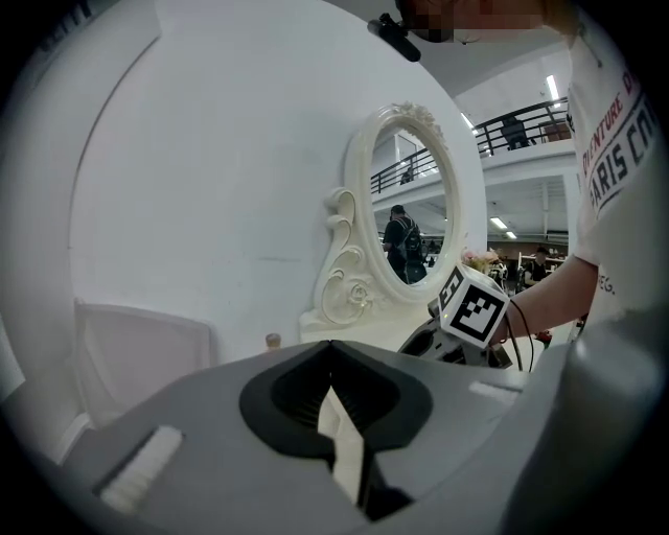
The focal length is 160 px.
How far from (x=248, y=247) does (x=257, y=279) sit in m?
0.072

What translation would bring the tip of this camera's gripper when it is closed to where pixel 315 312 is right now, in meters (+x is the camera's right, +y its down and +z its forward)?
(-0.044, 0.055, 0.242)

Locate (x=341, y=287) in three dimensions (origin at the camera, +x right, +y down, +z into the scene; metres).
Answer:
(0.023, 0.050, 0.355)

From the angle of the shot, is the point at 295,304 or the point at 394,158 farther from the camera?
the point at 394,158

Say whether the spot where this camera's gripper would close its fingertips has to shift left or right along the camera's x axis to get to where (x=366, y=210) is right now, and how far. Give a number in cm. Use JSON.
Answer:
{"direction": "right", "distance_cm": 7.2}

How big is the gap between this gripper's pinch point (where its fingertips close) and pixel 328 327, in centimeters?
26.0

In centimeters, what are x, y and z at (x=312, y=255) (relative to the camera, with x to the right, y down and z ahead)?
(-4.4, -2.4, 36.3)

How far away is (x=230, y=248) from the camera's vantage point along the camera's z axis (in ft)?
0.974

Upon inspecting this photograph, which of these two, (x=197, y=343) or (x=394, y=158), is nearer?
(x=197, y=343)

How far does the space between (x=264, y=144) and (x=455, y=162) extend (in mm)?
725

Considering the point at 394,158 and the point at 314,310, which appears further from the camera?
the point at 394,158

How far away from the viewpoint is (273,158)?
1.005ft

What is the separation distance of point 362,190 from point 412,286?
0.333 metres

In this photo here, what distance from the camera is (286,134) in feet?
1.009

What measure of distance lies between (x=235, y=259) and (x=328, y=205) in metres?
0.239

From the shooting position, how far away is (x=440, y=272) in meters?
0.522

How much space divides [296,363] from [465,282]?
18.4 centimetres

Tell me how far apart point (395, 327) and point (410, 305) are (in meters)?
0.084

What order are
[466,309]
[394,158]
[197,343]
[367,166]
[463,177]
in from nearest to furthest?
[466,309]
[197,343]
[367,166]
[394,158]
[463,177]

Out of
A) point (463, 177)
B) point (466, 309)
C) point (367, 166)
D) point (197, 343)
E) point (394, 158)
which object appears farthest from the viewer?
point (463, 177)

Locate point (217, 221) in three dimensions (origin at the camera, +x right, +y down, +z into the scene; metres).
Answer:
(-0.234, -0.093, 0.281)

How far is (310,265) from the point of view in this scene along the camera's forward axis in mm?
365

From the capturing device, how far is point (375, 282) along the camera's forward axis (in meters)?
0.392

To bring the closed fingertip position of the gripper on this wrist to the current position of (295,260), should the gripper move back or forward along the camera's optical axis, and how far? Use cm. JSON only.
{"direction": "forward", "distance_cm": 24.1}

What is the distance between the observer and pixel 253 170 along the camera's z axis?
295mm

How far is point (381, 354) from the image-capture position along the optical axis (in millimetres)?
84

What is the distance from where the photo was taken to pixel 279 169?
315mm
